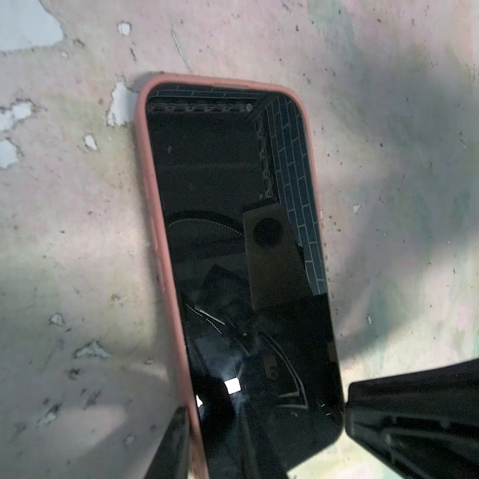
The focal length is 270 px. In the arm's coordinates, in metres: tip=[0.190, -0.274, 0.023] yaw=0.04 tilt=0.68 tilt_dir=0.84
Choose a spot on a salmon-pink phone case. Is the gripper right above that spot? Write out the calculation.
Salmon-pink phone case: at (149, 166)
Spot straight below the gripper: (202, 409)
Gap right in the picture ≈ -0.019 m
Gap up in the picture ≈ 0.083 m
Picture right, in the arm's axes = (cos(yaw), sin(yaw)) = (cos(0.04), sin(0.04)) = (0.999, 0.040)
Picture up, in the arm's axes = (-sin(yaw), cos(yaw)) = (-0.040, 0.999)
Move = gap right × picture right + gap up × picture up = -0.019 × (0.999, 0.040) + 0.083 × (-0.040, 0.999) = (-0.022, 0.082) m
Goal = tip + move = (0.190, -0.274) + (-0.022, 0.082) = (0.168, -0.192) m
Length of the move = √((-0.022)² + 0.082²) = 0.085 m
Lined up (within 0.02 m)? 0.085 ≥ 0.02, so no
